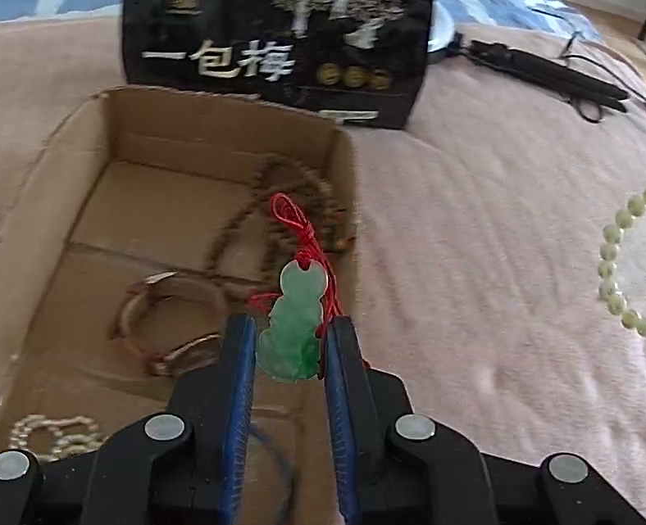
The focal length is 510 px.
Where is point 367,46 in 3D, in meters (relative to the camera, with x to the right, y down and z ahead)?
(0.036, -0.163, 0.359)

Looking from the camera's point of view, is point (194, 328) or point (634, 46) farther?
point (634, 46)

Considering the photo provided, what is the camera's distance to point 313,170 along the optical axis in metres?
0.33

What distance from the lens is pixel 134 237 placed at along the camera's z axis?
295 mm

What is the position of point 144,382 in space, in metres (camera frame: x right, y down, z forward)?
(-0.090, 0.063, 0.244)

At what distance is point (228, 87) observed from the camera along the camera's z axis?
1.178 feet

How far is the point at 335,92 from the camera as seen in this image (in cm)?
37.6

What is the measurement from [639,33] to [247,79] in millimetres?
2080

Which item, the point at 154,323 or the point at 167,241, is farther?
the point at 167,241

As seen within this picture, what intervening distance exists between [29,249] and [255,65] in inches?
8.39

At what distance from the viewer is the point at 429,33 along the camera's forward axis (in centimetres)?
35.7

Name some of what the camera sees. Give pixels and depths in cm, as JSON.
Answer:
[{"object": "open brown cardboard box", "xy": [55, 178], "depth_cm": 25.9}]

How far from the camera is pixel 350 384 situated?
95 mm

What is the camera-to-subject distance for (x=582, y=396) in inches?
11.34

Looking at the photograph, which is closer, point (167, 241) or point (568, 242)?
point (167, 241)

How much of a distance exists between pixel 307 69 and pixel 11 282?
259 mm

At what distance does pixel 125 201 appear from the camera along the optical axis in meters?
0.31

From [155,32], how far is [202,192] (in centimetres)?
12.5
